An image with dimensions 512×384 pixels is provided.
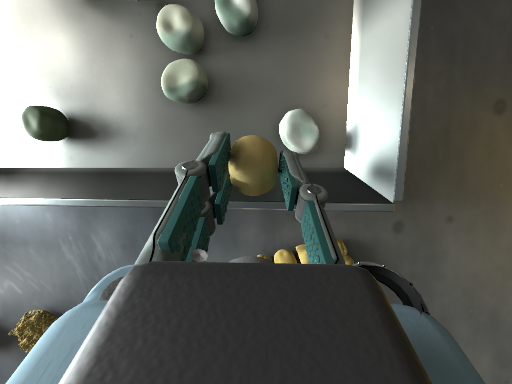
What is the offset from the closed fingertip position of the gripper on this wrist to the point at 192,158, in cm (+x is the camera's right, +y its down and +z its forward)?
(-7.1, -2.5, 8.2)

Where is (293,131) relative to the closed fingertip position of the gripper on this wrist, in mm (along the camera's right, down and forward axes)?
(36, -44, 48)

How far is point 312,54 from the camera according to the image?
0.622 feet

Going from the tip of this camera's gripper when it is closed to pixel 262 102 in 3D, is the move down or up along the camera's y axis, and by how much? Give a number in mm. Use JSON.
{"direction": "up", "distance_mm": 81}

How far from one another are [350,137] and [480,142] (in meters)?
0.163

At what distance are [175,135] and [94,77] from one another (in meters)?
0.112

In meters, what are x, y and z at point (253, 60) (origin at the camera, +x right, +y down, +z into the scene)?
(-0.003, -0.136, 0.195)

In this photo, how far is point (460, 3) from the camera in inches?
7.94

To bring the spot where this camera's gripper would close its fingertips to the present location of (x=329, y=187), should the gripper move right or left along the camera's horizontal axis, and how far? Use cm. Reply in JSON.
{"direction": "right", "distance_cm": 7.2}

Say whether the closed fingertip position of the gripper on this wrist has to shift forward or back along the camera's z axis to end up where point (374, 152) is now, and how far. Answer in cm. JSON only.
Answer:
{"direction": "forward", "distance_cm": 4.5}

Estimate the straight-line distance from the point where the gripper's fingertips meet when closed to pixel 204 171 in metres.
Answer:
0.048

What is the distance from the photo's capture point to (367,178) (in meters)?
0.183

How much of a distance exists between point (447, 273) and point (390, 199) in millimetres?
169

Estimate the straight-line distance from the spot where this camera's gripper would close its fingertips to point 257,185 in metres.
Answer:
0.009

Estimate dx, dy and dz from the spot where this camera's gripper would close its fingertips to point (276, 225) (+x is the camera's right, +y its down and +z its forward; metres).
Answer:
(0.028, 0.058, 0.118)

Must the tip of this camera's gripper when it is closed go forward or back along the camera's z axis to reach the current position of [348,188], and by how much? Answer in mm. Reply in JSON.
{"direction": "forward", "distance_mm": 50}

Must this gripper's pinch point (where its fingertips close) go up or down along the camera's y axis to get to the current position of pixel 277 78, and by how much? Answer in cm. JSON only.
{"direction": "up", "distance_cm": 10.4}

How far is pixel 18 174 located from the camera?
0.227 metres

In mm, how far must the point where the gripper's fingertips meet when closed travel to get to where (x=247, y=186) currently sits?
11

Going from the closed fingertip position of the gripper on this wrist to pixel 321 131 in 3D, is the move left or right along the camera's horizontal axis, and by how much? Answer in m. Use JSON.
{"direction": "right", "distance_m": 0.069}
